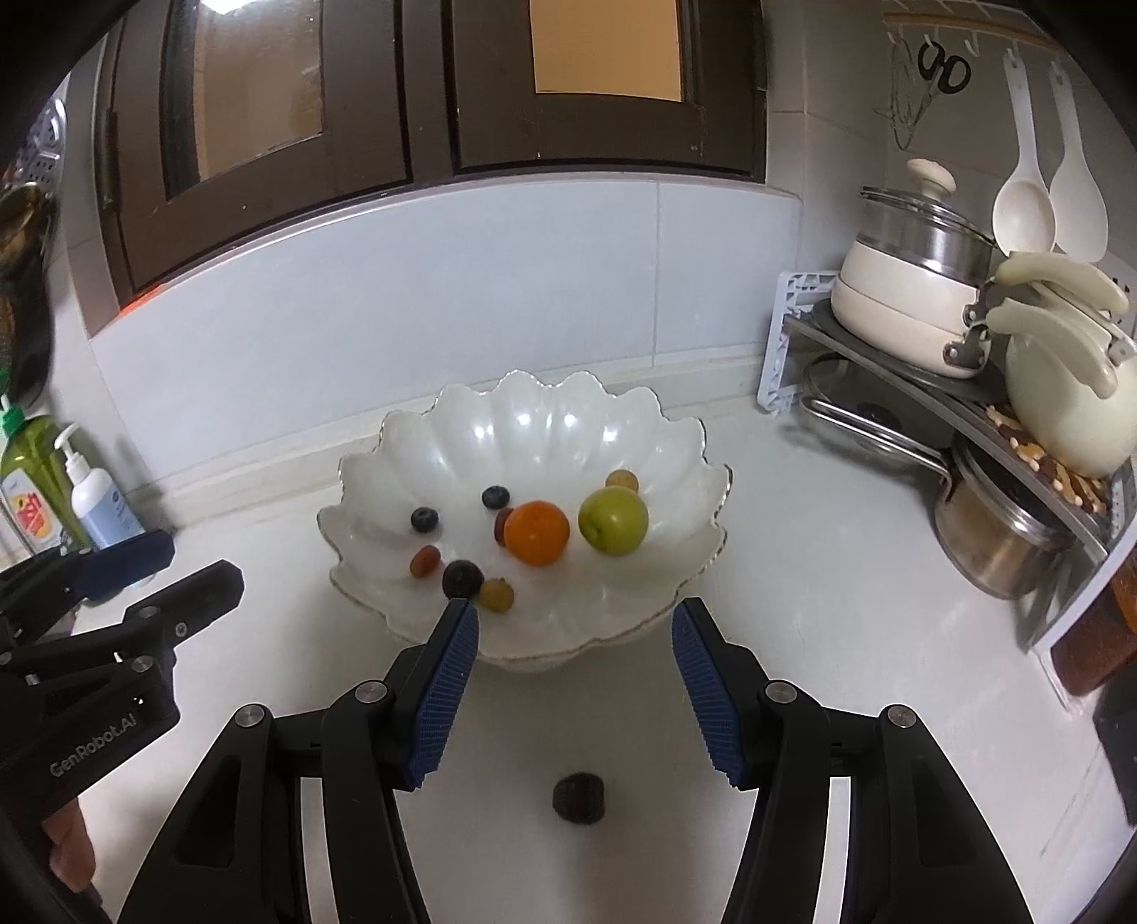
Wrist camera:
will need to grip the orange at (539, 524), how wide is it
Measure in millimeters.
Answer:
44
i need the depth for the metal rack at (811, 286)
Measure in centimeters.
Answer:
36.3
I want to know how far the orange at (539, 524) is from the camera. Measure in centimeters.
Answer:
29.2
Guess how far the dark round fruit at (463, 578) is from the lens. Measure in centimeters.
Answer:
27.5
